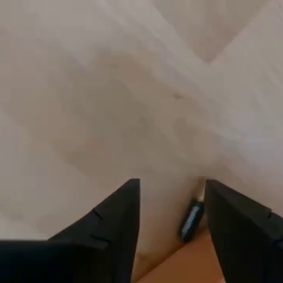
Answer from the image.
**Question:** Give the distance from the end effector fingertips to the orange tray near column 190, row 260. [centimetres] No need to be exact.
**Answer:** Approx. 7 cm

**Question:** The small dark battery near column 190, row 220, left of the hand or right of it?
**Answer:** Right

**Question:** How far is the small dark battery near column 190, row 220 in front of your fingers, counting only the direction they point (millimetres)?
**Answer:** Approx. 42 mm

